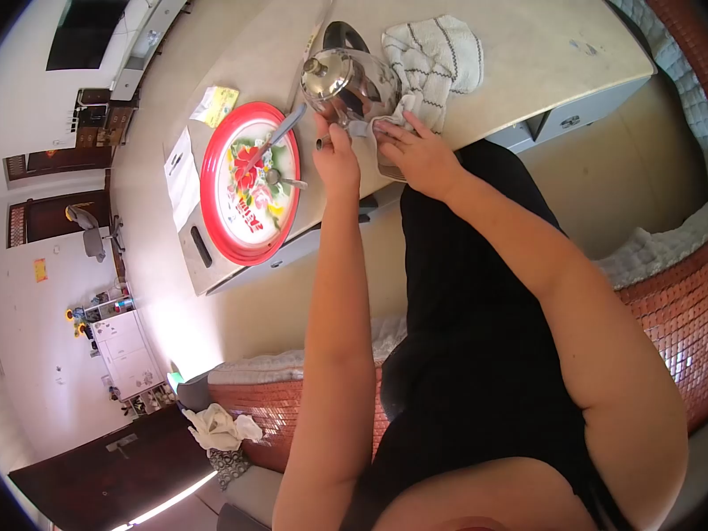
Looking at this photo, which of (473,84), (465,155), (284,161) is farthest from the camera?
(465,155)

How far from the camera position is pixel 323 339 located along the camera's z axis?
0.303 meters

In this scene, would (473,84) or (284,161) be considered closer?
(473,84)

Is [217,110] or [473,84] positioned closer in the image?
[473,84]

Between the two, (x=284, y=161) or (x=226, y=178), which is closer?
(x=284, y=161)

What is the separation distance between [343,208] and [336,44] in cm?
25.3

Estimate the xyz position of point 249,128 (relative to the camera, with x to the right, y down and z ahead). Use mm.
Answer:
(-266, -345, 590)

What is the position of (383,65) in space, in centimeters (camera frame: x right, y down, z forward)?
(4.5, -32.1, 35.0)

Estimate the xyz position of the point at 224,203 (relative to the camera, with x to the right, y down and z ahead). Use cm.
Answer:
(-35.5, -16.8, 67.2)

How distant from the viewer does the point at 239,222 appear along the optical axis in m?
0.648

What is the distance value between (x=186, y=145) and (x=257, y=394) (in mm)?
935

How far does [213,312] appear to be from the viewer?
1.714m

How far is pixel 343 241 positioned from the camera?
331 mm

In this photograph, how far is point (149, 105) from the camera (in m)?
1.865

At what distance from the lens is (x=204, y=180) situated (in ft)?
2.186

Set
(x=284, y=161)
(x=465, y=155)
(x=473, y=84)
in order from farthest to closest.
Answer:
(x=465, y=155) → (x=284, y=161) → (x=473, y=84)

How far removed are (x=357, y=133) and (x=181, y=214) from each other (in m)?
0.742

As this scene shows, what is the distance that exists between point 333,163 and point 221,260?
1.828ft

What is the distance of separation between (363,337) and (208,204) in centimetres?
60.6

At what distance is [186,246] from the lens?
83.5cm

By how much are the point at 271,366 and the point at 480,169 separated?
3.104ft

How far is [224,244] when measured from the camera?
64.1 centimetres

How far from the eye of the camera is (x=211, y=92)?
1.868 feet
